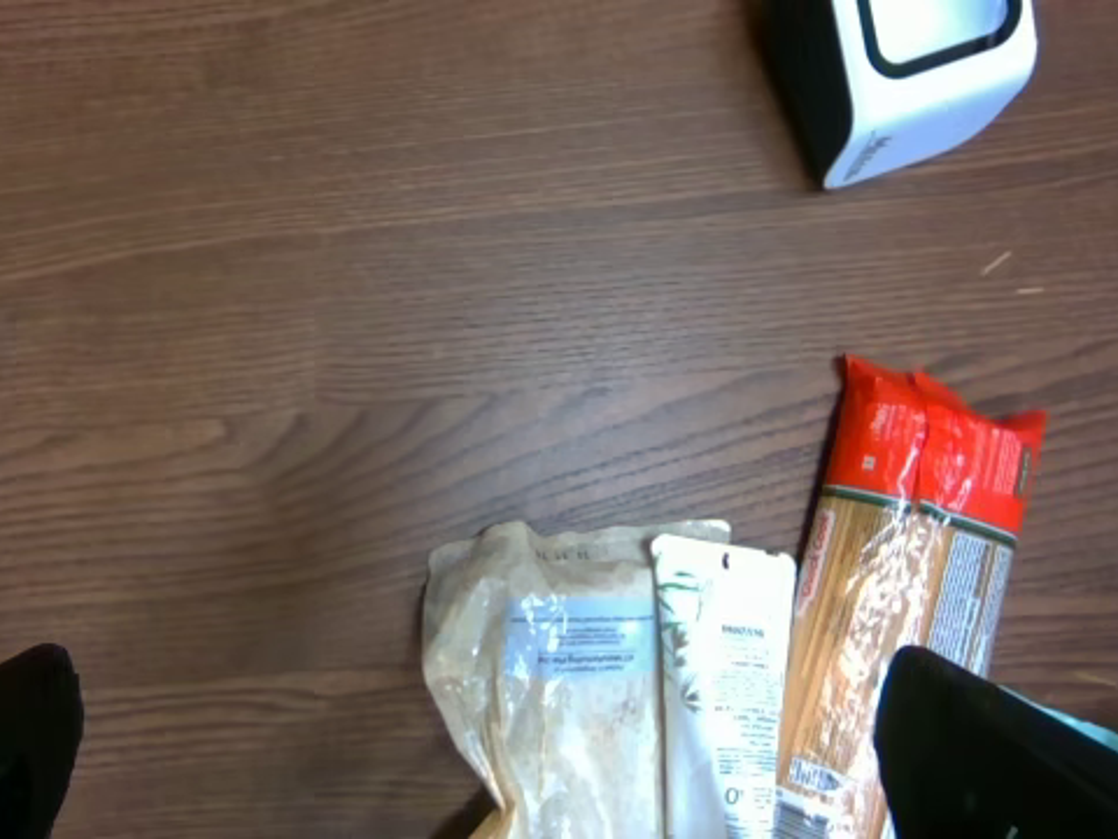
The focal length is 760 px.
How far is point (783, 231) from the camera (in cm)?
38.2
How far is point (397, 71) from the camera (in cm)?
39.2
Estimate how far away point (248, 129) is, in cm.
38.7
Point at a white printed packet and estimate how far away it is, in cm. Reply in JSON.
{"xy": [725, 586], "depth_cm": 33.6}
